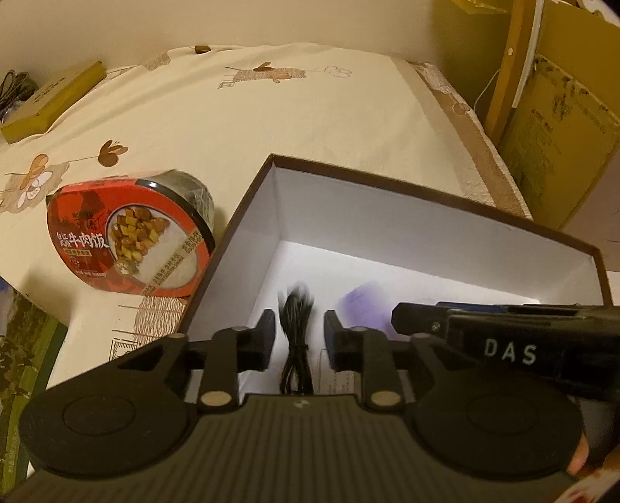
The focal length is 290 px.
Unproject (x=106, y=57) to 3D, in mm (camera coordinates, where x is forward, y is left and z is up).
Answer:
(681, 689, 670)

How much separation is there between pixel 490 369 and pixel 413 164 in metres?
0.39

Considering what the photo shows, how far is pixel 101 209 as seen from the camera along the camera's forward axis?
0.703 feet

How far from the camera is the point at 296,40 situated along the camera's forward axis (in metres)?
0.69

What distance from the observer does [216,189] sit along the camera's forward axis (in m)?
0.38

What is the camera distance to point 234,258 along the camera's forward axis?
0.20 meters

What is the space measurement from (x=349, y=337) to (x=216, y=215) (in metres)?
0.28

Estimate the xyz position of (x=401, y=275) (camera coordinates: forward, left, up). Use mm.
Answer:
(292, -106, -31)

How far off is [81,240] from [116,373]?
0.814ft

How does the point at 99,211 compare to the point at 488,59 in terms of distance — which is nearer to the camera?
the point at 99,211

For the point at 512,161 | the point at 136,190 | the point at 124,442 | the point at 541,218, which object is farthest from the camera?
the point at 512,161

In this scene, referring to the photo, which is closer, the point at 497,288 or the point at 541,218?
the point at 497,288

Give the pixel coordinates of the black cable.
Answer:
[296, 329]

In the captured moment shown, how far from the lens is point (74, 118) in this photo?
1.761ft

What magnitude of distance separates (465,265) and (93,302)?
1.355 ft

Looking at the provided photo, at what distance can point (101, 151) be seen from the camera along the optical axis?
443mm

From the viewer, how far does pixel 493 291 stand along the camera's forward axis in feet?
0.91

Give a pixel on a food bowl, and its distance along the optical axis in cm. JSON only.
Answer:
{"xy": [128, 240], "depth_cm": 23.2}

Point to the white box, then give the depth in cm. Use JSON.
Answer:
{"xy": [387, 231], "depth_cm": 25.8}

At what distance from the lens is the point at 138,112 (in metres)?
0.51
